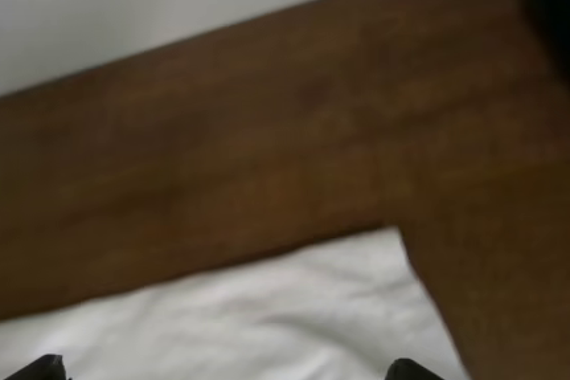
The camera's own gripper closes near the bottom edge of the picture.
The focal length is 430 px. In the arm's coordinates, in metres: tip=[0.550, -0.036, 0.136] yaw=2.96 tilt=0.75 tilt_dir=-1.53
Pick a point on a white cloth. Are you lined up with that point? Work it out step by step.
White cloth: pixel (226, 362)
Where the gripper would land if it went straight down: (277, 365)
Offset right in the picture: about -0.028 m
Offset up in the picture: about 0.001 m
Picture right, in the arm's axes = (cos(yaw), sin(yaw)) = (cos(2.96), sin(2.96)) = (-0.984, 0.181)
Picture up, in the arm's axes = (-sin(yaw), cos(yaw)) = (-0.181, -0.984)
Move = offset right * picture right + offset up * picture up = -0.028 * (-0.984, 0.181) + 0.001 * (-0.181, -0.984) = (0.027, -0.006) m
Goal = tip + move = (0.550, -0.036) + (0.027, -0.006) = (0.577, -0.042) m
Distance to move = sqrt(0.027^2 + (-0.006)^2) = 0.028 m
Lined up (within 0.02 m)? 0.028 >= 0.02, so no
